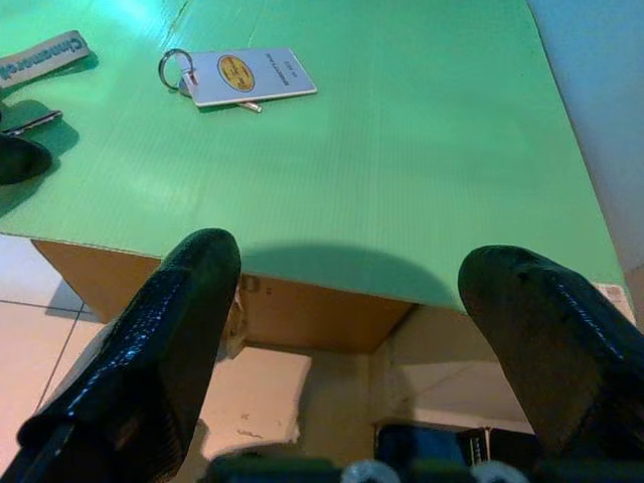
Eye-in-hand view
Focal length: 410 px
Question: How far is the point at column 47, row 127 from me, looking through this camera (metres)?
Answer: Roughly 0.23 metres.

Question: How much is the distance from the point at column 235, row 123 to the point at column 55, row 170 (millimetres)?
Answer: My estimate is 100 millimetres.

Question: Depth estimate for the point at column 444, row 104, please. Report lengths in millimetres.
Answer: 289 millimetres from the camera.

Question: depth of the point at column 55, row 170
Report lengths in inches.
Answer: 8 inches.

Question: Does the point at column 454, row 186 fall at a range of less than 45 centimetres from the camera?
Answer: Yes

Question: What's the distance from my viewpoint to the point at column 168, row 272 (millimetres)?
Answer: 74 millimetres or so.

